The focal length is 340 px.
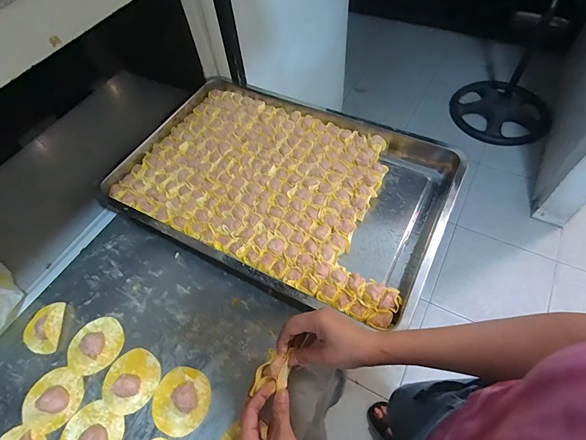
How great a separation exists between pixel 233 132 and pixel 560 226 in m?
1.406

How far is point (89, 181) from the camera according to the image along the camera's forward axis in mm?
809

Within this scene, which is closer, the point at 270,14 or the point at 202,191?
the point at 202,191

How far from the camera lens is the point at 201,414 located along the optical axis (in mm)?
462

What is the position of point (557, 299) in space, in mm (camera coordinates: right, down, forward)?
(965, 289, 1256)

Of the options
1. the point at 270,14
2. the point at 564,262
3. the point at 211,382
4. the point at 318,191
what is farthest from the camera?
the point at 564,262

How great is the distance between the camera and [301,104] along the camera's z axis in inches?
28.71

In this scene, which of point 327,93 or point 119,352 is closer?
point 119,352

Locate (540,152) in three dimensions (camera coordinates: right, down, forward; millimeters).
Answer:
(1171, -322, 1632)

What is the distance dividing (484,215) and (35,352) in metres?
1.570

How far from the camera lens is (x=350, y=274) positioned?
518 millimetres

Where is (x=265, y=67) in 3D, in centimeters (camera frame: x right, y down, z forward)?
(-11.3, -61.5, 139.5)

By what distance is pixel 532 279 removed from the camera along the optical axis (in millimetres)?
1307

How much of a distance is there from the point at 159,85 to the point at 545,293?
1477mm

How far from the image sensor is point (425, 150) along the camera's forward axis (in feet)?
2.112

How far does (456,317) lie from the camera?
49.44 inches

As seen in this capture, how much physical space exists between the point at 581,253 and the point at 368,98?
4.171 feet

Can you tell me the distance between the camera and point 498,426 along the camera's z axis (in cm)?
22.5

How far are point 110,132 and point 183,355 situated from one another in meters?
0.604

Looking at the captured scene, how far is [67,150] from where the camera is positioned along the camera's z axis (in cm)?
79.8

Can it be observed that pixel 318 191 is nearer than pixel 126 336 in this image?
No

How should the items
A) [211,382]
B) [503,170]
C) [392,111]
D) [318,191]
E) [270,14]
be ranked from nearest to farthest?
[211,382]
[318,191]
[270,14]
[503,170]
[392,111]

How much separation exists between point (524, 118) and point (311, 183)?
1.594 m
